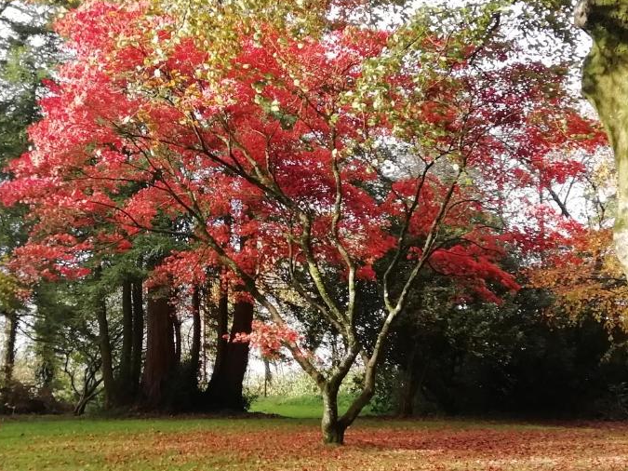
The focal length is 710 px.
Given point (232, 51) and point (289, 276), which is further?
point (289, 276)

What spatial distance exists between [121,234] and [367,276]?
556 cm

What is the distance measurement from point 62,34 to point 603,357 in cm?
1447

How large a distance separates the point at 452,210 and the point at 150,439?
22.4ft

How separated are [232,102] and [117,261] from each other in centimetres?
917

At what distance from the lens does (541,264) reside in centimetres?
1836

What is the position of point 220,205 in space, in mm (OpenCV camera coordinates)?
(-1774, -576, 13369)

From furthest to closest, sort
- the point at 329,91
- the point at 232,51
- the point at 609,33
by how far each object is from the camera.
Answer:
the point at 329,91 > the point at 232,51 > the point at 609,33

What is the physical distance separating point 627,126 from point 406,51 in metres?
2.77

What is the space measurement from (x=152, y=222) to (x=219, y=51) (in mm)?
7835

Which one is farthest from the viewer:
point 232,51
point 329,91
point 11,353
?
point 11,353

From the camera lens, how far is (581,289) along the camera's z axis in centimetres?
1540

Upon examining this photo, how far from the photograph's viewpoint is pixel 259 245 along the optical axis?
13.4m

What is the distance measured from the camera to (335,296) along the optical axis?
64.5 ft

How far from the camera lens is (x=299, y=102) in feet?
36.9

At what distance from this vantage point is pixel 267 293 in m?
15.6

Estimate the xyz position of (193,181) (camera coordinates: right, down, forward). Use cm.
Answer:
(-234, -105, 1351)

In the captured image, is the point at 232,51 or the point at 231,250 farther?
the point at 231,250

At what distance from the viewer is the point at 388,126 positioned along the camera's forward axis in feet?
28.8

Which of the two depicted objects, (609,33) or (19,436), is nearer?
(609,33)

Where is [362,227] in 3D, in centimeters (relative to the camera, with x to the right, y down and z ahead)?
(94, -16, 1399)

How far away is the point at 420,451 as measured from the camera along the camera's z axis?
433 inches

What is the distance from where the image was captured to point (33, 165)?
13.2 meters
